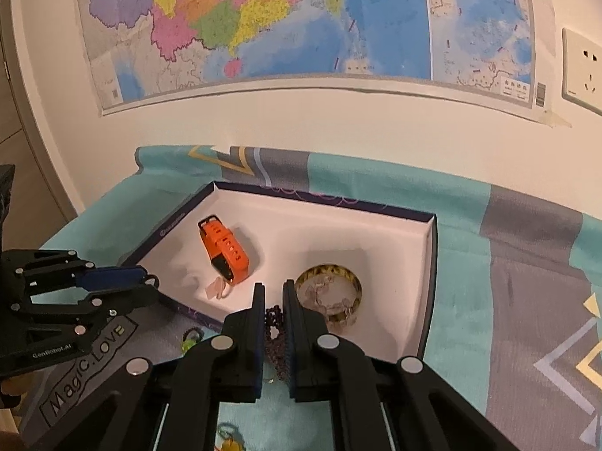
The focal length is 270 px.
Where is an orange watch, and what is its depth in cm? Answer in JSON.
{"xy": [226, 256], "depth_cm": 22.9}
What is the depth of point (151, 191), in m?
0.47
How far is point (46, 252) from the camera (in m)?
0.17
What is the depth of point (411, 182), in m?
0.31
